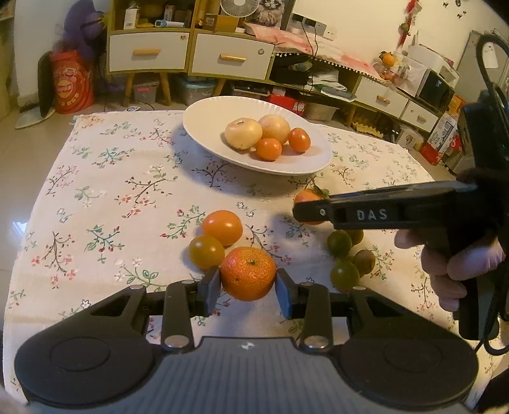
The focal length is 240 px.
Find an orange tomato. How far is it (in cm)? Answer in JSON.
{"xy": [223, 224], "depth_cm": 20.7}
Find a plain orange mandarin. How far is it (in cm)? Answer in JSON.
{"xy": [248, 270], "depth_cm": 14.0}
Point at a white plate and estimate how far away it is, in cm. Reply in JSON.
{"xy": [207, 118], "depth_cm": 31.9}
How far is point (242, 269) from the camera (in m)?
0.141
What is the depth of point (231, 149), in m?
0.307
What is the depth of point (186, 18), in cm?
75.5
